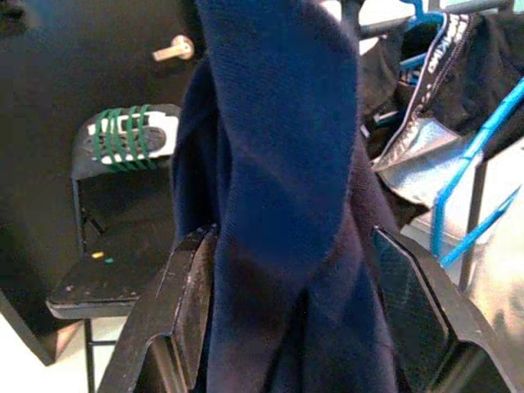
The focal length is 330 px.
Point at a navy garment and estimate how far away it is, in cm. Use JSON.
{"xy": [272, 165], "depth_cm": 8.6}
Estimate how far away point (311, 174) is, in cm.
8.7
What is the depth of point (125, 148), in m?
0.79
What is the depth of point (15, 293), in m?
0.91
